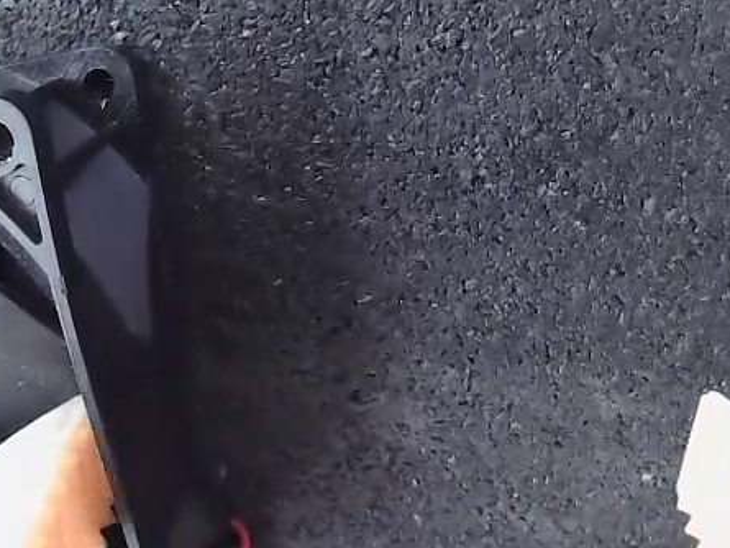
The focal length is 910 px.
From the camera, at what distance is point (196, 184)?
0.373 ft

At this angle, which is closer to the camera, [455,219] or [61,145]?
[61,145]

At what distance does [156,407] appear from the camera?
10.7 cm

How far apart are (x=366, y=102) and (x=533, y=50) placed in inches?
0.83

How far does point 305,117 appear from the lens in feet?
0.357

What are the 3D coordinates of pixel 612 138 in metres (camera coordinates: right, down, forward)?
(0.030, -0.016, 0.105)

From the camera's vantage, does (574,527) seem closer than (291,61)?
No

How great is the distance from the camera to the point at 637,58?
0.101 m

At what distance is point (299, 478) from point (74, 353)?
2.05 inches

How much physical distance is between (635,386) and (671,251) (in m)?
0.020

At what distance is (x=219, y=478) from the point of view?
5.12 inches

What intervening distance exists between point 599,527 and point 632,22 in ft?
0.242

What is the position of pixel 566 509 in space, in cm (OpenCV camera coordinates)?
(3.0, 3.5, 12.7)

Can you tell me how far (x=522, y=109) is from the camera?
0.345 feet

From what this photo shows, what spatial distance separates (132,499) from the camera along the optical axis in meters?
0.095

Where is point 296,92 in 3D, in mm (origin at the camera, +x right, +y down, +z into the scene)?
(-8, -22, 108)

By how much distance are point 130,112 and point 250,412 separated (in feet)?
0.151

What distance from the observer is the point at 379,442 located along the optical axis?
0.412 feet

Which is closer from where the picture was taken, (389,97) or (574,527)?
(389,97)

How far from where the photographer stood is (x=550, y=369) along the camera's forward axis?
11.8 centimetres
